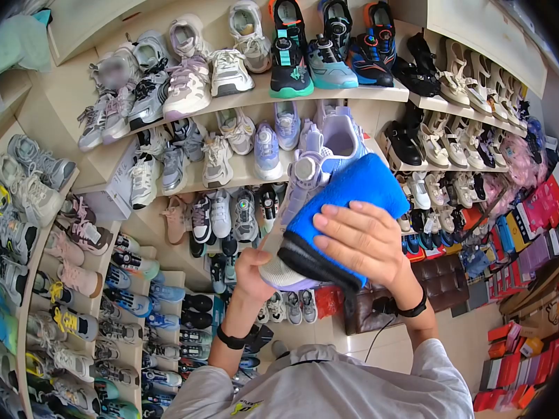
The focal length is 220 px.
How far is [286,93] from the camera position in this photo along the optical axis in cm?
38.0

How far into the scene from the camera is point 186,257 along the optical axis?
44.34 inches

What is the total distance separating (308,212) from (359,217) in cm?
5.2

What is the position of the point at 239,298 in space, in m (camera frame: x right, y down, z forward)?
(-0.066, 0.149, 0.334)

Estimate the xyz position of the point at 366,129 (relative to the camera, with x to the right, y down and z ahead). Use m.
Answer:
(0.375, -0.340, 0.821)

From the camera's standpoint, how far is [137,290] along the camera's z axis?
0.75m

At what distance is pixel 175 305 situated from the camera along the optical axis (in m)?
1.01

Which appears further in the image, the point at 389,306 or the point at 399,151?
the point at 399,151

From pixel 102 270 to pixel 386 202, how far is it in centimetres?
81.3

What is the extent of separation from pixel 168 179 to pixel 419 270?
5.245ft

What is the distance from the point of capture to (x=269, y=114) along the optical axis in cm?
77.5

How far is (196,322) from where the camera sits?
43.73 inches

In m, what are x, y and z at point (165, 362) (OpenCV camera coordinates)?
(-0.586, 0.807, 0.793)

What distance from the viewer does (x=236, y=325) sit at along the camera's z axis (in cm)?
34.3

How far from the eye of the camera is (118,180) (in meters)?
0.61

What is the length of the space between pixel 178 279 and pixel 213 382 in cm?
95.6

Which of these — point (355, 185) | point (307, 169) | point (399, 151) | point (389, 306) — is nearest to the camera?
point (355, 185)

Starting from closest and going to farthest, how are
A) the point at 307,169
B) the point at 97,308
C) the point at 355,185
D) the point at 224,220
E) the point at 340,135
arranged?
the point at 355,185
the point at 307,169
the point at 340,135
the point at 97,308
the point at 224,220

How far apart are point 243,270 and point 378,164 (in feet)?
0.71

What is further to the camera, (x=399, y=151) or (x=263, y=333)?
(x=399, y=151)

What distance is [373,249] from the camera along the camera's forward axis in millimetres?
198

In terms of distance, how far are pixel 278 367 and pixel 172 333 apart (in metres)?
0.78

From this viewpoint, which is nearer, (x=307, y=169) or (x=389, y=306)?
(x=307, y=169)
